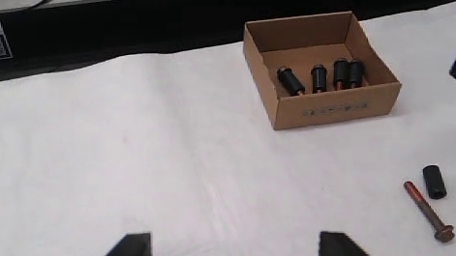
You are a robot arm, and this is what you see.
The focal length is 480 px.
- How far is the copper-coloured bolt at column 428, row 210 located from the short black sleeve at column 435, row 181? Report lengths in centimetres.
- 3.7 cm
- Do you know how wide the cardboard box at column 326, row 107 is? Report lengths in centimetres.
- 16.2 cm
